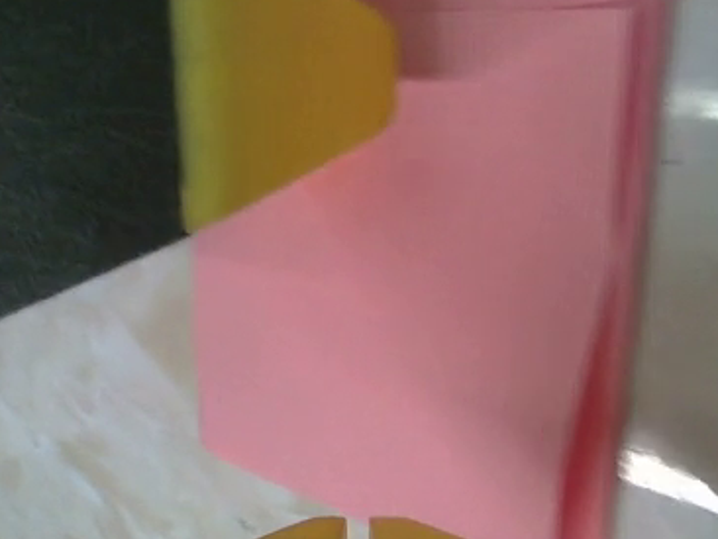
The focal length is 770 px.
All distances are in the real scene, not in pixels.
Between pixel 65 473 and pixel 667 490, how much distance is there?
171mm

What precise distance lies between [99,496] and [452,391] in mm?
125

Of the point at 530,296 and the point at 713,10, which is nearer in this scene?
the point at 713,10

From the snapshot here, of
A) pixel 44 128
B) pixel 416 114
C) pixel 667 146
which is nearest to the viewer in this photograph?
pixel 44 128

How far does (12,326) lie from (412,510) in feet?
0.476

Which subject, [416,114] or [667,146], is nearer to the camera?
[667,146]

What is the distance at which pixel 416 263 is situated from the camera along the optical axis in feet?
0.415

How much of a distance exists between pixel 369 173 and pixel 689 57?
0.053 m

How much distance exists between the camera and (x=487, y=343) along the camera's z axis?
0.120m

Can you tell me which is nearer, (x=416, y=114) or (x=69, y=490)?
(x=416, y=114)

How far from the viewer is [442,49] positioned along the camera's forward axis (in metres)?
0.116

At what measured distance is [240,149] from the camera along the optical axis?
8.8 centimetres

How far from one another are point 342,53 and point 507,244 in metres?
0.037

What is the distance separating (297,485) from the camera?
0.506 ft

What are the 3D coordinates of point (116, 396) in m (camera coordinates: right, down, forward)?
(-0.061, 0.032, 0.194)

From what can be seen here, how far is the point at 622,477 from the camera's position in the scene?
0.359ft

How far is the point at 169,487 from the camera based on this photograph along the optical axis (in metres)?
0.185

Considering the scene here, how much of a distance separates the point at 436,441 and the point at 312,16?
0.071 metres

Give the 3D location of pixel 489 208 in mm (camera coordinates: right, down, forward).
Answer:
(20, -9, 116)

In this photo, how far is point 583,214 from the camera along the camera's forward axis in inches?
4.20

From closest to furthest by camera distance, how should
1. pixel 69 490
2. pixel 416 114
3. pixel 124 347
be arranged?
pixel 416 114, pixel 124 347, pixel 69 490

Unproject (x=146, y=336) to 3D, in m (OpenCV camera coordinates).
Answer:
(-0.050, 0.016, 0.181)

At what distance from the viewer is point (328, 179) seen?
136 mm
